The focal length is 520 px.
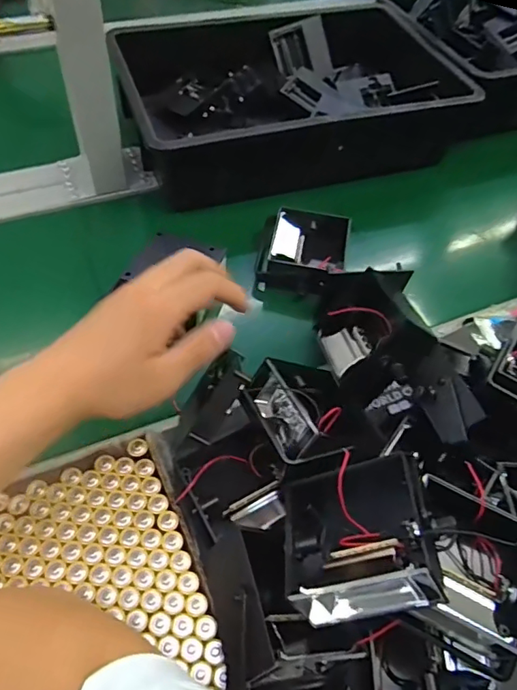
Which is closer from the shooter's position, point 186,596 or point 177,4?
point 186,596

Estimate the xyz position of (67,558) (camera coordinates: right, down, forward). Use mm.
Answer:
(-124, 139, 338)

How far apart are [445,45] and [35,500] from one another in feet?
2.490

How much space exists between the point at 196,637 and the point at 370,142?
1.837 ft

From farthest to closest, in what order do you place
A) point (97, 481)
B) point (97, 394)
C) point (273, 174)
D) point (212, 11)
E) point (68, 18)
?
point (212, 11) > point (273, 174) > point (68, 18) > point (97, 481) > point (97, 394)

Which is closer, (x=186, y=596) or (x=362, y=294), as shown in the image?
(x=186, y=596)

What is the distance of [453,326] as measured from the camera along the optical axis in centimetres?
54.6

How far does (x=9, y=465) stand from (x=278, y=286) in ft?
1.105

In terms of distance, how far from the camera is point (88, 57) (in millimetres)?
508

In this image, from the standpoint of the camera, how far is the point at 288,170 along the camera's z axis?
2.057 ft

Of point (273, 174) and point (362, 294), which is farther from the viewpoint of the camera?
point (273, 174)

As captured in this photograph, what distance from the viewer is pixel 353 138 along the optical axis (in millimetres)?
620

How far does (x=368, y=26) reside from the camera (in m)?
0.768

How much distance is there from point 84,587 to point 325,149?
51.2 cm

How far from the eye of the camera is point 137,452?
38.3 cm

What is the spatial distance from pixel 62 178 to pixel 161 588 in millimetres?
501

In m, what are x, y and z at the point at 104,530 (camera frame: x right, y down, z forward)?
(-0.104, 0.125, 0.350)

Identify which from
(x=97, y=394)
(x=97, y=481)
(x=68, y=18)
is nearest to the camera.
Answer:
(x=97, y=394)

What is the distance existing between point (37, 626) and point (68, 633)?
0.017 m

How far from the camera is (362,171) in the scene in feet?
2.222

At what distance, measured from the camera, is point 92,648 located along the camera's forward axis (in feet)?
0.805

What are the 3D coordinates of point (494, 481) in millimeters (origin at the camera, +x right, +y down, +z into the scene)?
(183, 105, 407)

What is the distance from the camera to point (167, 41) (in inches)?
28.94
